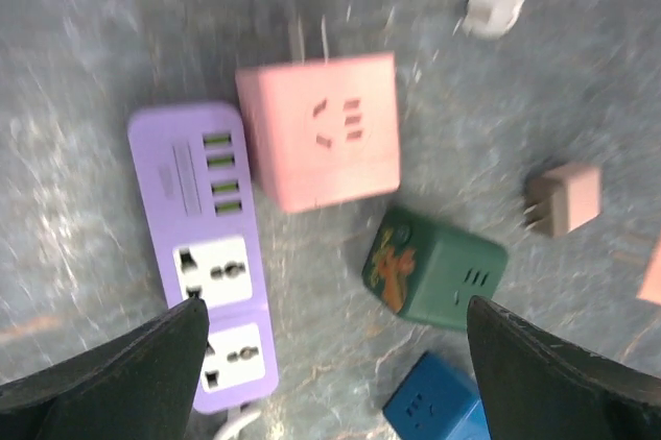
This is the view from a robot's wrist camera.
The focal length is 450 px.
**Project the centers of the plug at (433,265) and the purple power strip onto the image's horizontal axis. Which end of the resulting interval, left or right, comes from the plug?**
Right

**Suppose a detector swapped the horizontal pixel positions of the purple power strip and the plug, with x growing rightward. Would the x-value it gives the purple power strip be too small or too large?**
Too large

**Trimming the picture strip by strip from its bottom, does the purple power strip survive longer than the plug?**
Yes

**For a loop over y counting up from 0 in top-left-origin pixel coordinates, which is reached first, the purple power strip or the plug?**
The purple power strip

